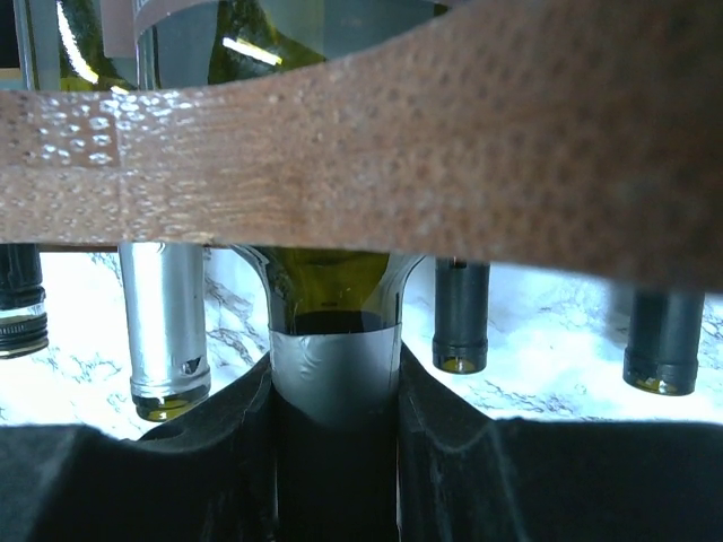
what depth is the wine bottle at pixel (333, 281) at
[centimeters] Number only.
9.4
At what distance from the camera does pixel (374, 335) appear in centimeters? Number only.
9.7
please estimate depth for pixel (653, 377)
[centimeters] Number only.
20.1
Estimate how far from the lens pixel (262, 513) is. [centimeters] Number only.
7.5
Which is the more distant of pixel (142, 147) and pixel (349, 491)?
pixel (349, 491)
Estimate the true distance between the wine bottle at pixel (333, 281) and pixel (374, 335). [centimeters] Number only.
1.5
Estimate how far from the lens pixel (242, 408) is. [centimeters] Number only.
8.0
